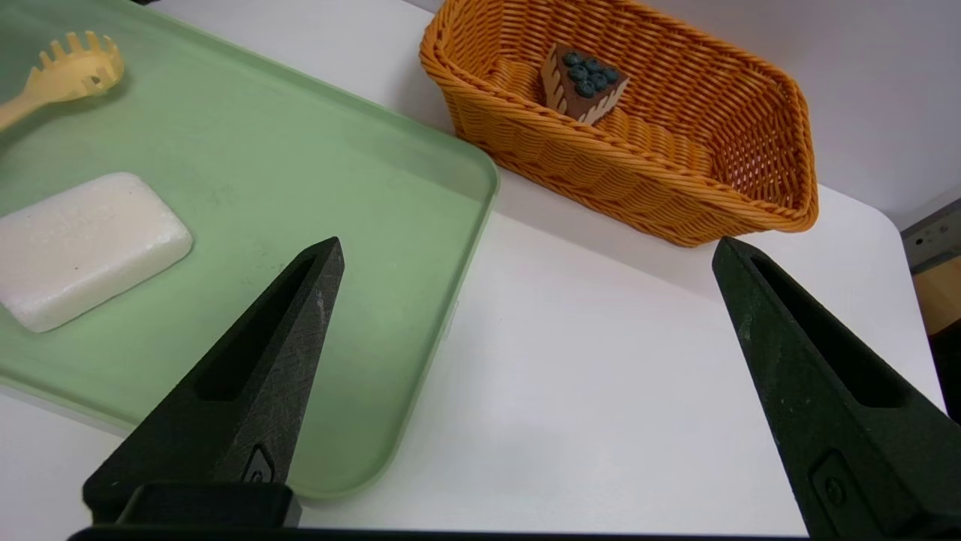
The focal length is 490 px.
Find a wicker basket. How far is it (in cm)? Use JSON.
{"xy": [672, 181], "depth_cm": 31.1}
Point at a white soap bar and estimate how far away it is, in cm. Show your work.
Position in the image: (98, 237)
Edge pixels: (56, 195), (110, 297)
Apparent size = √((110 − 56)² + (297 − 195)²) = 115 px
True size ≈ 6.3 cm
Depth = focal length × true size ÷ apparent size = 490 × 6.3 ÷ 115 = 26.8 cm
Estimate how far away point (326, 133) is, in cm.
36.4
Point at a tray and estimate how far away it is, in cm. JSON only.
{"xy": [285, 166], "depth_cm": 34.0}
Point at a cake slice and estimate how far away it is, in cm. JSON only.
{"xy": [585, 83], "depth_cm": 37.4}
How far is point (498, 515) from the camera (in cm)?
26.2
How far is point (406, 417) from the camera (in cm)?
27.1
